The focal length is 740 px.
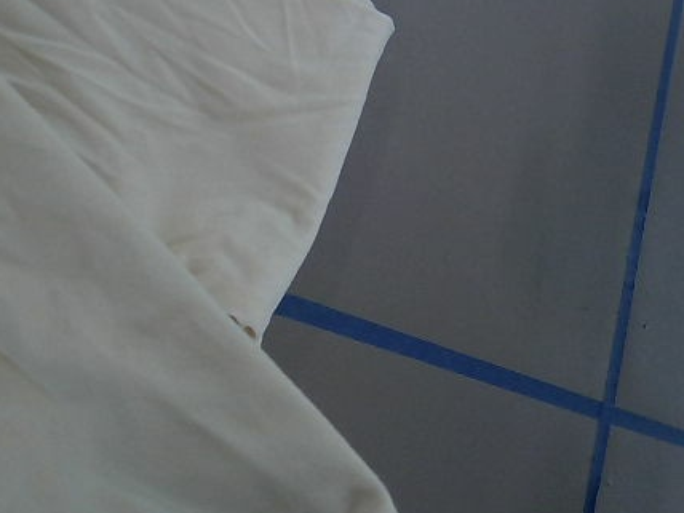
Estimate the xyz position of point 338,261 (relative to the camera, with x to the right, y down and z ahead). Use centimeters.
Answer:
(-0.2, 0.2, 32.8)

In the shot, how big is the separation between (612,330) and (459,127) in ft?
0.52

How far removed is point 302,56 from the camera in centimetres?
29.8

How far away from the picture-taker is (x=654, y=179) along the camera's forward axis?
45.8 centimetres

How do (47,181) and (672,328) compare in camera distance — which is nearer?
(47,181)

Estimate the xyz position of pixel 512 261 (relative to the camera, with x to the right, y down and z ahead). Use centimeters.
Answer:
(8.9, 0.2, 38.8)

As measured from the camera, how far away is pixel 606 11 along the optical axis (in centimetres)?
43.8

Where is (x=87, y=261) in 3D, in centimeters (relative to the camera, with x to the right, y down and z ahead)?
(-6.9, 0.1, 20.3)

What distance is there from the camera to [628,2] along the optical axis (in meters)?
0.45

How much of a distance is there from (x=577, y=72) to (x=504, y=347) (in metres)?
0.17

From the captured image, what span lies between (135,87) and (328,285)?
0.377 ft

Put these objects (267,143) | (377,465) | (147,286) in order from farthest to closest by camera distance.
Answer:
(377,465), (267,143), (147,286)

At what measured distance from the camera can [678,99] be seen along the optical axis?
476mm

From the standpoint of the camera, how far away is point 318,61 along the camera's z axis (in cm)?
30.0

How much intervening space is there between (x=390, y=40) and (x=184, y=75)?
0.360ft

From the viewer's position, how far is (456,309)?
1.198ft

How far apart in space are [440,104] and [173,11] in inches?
5.53

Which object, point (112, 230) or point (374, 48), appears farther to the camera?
point (374, 48)

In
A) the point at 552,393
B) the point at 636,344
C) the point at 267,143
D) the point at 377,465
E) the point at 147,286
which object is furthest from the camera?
the point at 636,344

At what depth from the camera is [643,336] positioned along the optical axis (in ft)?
1.47

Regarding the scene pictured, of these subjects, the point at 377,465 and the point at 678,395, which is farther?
the point at 678,395

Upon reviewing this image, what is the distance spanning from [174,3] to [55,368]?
15.0 centimetres

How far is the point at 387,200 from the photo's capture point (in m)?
0.34
